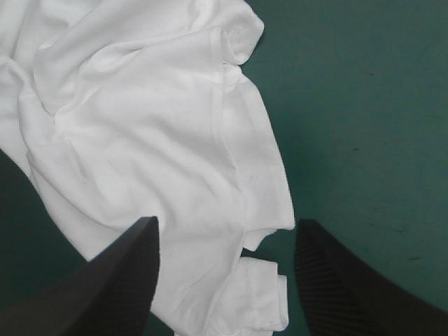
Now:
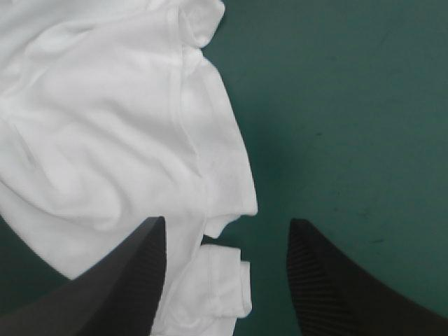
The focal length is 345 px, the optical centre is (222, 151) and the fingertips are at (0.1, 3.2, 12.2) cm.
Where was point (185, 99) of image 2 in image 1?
[225, 116]
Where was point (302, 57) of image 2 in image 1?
[339, 73]
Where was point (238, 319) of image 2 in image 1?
[274, 332]
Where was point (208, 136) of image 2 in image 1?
[248, 152]
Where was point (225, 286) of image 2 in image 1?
[263, 299]
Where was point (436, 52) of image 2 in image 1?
out of view
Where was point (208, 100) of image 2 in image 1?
[247, 116]
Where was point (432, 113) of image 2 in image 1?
out of view
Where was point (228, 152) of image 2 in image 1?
[266, 167]
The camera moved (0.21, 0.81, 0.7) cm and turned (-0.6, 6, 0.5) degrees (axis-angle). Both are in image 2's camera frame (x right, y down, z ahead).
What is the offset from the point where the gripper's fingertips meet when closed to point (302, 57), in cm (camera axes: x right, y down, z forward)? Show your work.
Same point in image 1: (339, 73)
Lens distortion: small
With the camera's turn undone = (339, 73) rotated by (0.6, -6, -0.5) degrees = (300, 71)
Disparity in y = 71 - 57 = 14 px
Pixels from centre = 71 - 151 = -80 px
Depth = (focal length × move down - pixels from centre × move ahead) / disparity = (345 × 0.81 - (-80) × 0.7) / 14 = (279.45 - (-56)) / 14 = 335.45 / 14 = 24.0 cm
Right of the camera = (x - centre x) × depth / focal length = (302 - 222) × 24.0 / 345 = 5.6 cm
Down from the camera = (y - centre y) × depth / focal length = (57 - 151) × 24.0 / 345 = -6.5 cm
Offset = (right, down, depth) - fingertips = (5.6, -6.5, 24.0) - (0.1, 3.2, 12.2) = (5.5, -9.7, 11.8) cm
Would closing now pinch that exact spot? no
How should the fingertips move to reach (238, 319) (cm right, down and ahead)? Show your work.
Same point in image 1: (274, 332)
Lens distortion: small
With the camera's turn undone = (274, 332) rotated by (0.6, -6, -0.5) degrees = (239, 325)
Disparity in y = 325 - 319 = 6 px, too small to triangulate
Depth by eye ≈ 27.0 cm
Right of the camera ≈ 1.2 cm
Down from the camera ≈ 13.0 cm
Offset = (right, down, depth) - fingertips = (1.2, 13.0, 27.0) - (0.1, 3.2, 12.2) = (1.1, 9.8, 14.8) cm
Would closing now pinch that exact spot? no
